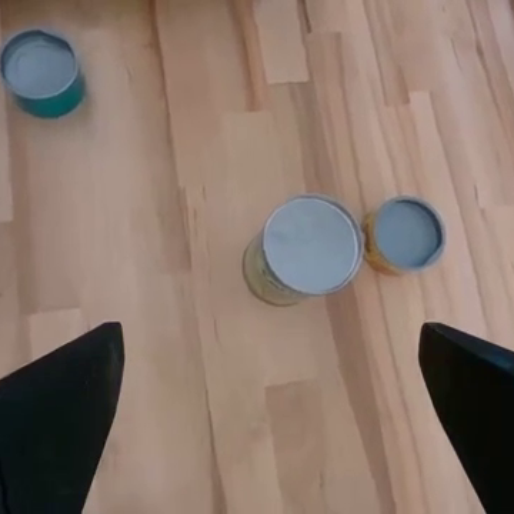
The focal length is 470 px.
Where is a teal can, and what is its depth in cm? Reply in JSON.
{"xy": [39, 72], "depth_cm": 37.8}
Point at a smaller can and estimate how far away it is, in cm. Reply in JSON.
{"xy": [406, 236], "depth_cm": 39.5}
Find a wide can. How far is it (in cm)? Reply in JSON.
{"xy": [307, 250], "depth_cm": 30.9}
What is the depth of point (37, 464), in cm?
6.8
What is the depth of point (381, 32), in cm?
46.2
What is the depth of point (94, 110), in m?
0.408
